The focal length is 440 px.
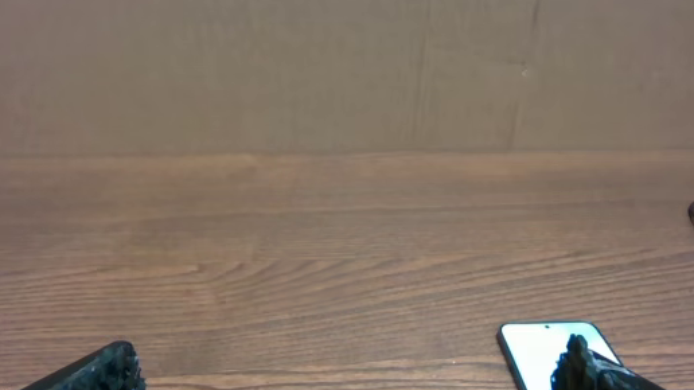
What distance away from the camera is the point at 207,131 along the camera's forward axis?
0.59 meters

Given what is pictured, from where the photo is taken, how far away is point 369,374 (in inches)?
11.38

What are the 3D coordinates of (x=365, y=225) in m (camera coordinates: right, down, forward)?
(0.019, 0.032, 0.452)

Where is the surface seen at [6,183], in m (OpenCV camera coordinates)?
(-0.403, -0.013, 0.521)

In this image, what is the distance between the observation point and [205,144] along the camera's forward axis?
597mm

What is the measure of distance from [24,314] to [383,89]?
452 mm

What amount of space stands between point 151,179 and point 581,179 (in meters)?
0.54

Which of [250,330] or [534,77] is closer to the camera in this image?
[250,330]

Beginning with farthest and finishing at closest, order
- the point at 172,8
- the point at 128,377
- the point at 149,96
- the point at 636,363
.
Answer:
the point at 149,96 → the point at 172,8 → the point at 636,363 → the point at 128,377

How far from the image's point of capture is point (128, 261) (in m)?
0.40

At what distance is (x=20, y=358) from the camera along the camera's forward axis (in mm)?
299

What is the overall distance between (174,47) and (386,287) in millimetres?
391

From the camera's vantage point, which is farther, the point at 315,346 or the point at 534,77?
the point at 534,77

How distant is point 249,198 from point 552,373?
34.7 centimetres

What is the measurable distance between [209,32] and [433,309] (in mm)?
415

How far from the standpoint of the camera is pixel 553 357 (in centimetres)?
29.4

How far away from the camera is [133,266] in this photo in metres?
0.39

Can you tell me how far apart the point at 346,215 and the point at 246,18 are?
26.8 centimetres

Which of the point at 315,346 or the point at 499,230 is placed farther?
the point at 499,230

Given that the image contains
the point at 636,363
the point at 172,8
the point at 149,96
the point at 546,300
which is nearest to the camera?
the point at 636,363

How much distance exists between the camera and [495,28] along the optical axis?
1.842 feet

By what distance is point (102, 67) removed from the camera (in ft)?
1.77

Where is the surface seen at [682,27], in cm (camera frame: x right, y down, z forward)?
(45.2, -22.5, 58.2)
